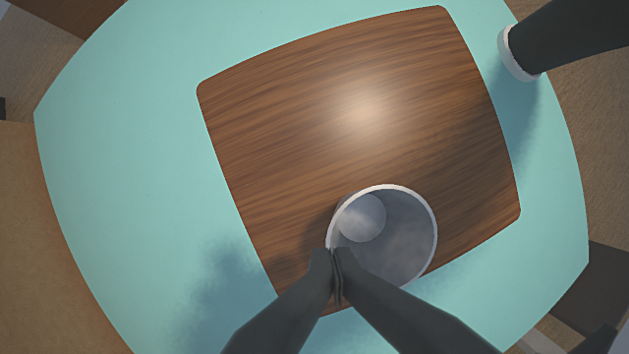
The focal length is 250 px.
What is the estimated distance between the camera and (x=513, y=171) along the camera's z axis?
0.875ft

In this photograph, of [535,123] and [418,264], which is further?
[535,123]

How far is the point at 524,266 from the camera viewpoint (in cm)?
27.3

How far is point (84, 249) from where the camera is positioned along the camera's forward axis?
0.27m

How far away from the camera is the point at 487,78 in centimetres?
26.1

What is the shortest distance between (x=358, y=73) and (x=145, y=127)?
0.27 m

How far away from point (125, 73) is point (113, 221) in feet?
0.70

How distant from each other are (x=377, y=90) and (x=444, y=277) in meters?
0.25

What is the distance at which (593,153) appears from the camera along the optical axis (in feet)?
3.21

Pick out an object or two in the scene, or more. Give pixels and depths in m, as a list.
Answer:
- cup (386,231): 0.256 m

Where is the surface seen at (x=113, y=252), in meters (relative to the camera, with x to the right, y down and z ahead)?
(-0.298, 0.111, 0.274)

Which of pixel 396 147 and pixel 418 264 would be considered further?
pixel 396 147

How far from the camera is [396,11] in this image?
258 mm

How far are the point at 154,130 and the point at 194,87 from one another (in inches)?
2.94

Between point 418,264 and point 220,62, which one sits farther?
point 220,62

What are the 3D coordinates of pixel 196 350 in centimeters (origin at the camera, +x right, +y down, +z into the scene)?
(-17.7, 25.9, 28.0)

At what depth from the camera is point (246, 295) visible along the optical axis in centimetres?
27.5

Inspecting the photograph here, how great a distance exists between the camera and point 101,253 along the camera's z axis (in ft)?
0.90
